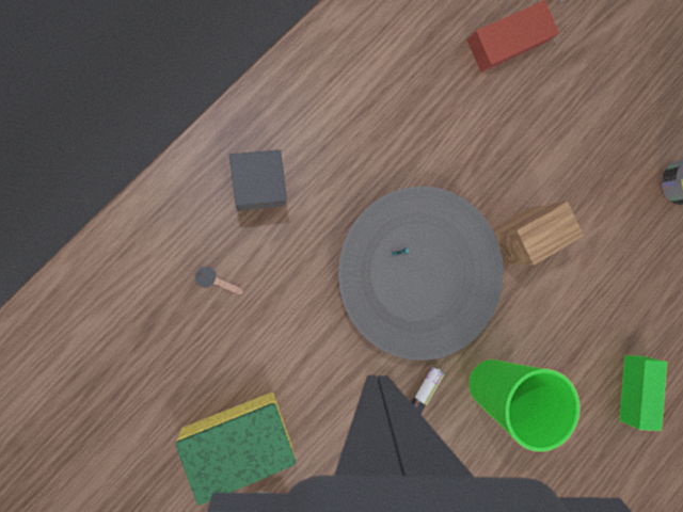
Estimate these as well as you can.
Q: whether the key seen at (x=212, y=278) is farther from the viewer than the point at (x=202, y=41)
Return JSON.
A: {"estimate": false}
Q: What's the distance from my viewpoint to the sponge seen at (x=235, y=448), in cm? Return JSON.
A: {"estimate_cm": 38.5}
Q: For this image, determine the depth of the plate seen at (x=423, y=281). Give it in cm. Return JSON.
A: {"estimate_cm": 46.0}
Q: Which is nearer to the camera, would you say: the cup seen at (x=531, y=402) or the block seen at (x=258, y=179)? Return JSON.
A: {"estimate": "block"}
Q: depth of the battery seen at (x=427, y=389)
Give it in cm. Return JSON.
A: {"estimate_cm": 45.1}
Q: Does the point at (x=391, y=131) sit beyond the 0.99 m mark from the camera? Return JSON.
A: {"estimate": false}
